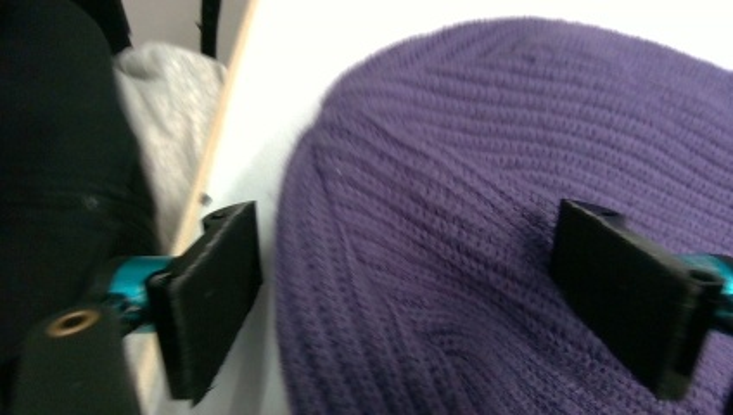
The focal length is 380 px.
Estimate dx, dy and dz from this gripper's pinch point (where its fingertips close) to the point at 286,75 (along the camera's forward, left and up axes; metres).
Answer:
(0.023, 0.038, 0.054)

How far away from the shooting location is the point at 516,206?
10.6 centimetres

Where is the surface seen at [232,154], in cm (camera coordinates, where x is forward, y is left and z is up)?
(12.2, 4.4, 1.7)

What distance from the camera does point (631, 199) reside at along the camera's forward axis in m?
0.107

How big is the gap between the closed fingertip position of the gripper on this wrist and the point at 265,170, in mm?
47

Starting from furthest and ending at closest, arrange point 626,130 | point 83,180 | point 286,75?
point 83,180
point 286,75
point 626,130

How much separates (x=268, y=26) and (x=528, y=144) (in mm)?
103

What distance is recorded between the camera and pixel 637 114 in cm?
11.2

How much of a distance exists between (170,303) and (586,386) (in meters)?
0.100

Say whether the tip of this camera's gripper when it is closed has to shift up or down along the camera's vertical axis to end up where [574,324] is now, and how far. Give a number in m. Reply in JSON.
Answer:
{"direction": "down", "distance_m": 0.021}

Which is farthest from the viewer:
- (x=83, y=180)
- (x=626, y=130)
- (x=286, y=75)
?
(x=83, y=180)

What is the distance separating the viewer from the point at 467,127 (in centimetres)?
11.4

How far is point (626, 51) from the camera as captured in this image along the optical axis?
0.407ft

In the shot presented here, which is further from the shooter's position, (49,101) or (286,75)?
(49,101)

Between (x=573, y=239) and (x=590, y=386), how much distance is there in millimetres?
42

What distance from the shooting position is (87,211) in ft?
0.586

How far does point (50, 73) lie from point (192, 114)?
7.3 cm

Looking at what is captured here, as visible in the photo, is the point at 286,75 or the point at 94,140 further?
the point at 94,140

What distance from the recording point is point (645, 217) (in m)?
0.105

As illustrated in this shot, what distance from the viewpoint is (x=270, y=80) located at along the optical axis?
13.3 centimetres

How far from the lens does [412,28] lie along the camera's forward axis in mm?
151

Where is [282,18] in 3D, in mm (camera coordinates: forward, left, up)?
(144, 32, 73)

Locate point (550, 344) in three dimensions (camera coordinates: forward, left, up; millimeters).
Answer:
(100, -49, -37)

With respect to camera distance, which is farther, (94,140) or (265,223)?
(94,140)

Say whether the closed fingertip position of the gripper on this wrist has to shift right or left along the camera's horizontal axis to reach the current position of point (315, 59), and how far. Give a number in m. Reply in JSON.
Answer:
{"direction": "left", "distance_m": 0.028}

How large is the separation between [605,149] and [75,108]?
251 millimetres
